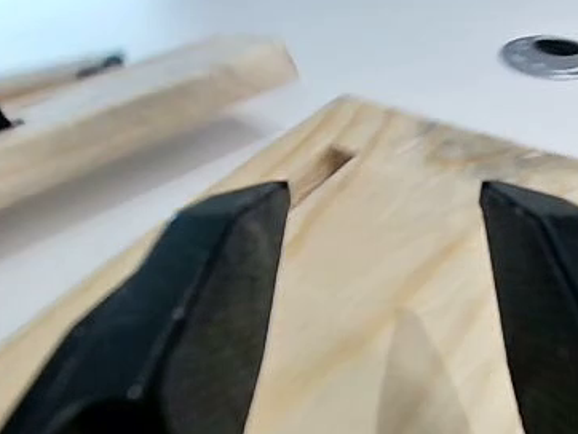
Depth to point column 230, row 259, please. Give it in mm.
~74 millimetres
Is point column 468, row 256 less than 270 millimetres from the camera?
yes
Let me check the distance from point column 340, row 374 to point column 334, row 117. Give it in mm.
~109 millimetres
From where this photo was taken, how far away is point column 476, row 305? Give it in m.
~0.115 metres
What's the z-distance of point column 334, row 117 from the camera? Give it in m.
~0.188 metres
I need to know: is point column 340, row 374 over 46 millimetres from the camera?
yes
